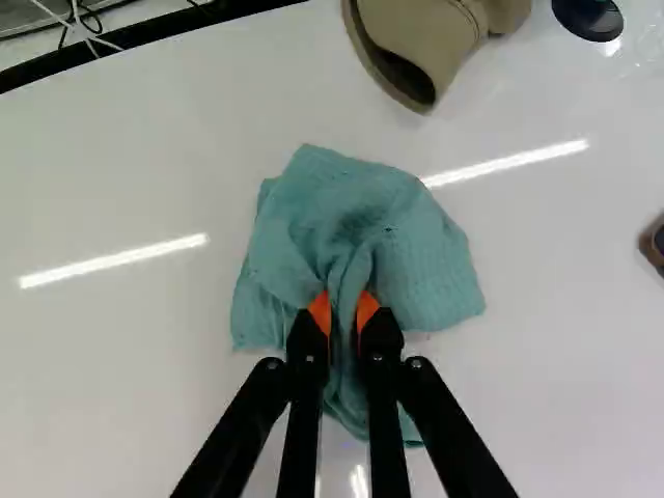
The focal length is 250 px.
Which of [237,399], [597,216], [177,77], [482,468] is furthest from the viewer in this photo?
[177,77]

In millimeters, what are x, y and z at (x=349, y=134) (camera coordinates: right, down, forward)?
(7, -123, 247)

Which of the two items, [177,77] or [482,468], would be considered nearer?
[482,468]

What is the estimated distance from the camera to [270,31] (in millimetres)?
269

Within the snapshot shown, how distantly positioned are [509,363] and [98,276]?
0.373 m

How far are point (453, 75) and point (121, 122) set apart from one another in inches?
13.21

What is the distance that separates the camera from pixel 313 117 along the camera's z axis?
0.250 metres

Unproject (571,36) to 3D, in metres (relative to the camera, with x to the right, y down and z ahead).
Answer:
(0.260, -0.251, 0.268)

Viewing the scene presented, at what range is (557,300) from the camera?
0.713 feet

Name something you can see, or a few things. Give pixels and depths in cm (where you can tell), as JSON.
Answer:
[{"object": "green towel", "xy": [363, 222]}, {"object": "tan cap", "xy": [446, 35], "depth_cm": 22.8}, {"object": "white tabletop", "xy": [136, 176], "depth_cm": 23.9}]

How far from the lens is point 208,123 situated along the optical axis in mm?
249

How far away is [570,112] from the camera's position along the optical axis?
250 mm

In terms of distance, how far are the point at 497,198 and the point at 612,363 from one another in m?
0.174

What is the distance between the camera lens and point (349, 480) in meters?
0.195

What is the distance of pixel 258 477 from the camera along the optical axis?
0.194 meters

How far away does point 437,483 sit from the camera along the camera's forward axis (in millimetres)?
194

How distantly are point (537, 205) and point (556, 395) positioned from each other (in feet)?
0.550

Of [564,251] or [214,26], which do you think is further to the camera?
[214,26]
